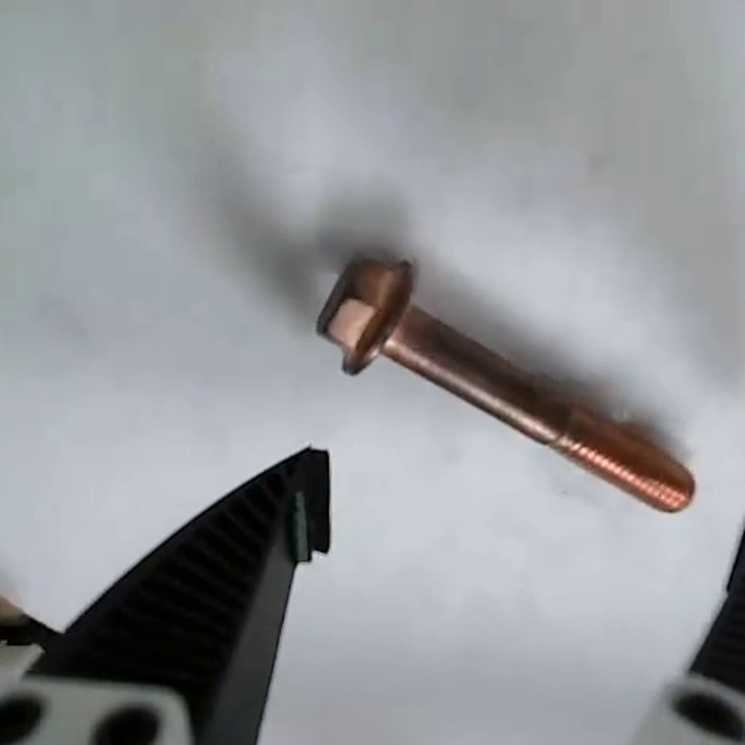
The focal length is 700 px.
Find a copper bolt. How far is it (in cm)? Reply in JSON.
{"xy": [503, 381], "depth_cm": 12.7}
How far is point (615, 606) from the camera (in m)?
0.166
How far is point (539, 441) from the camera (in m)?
0.131
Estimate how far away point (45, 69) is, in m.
0.121
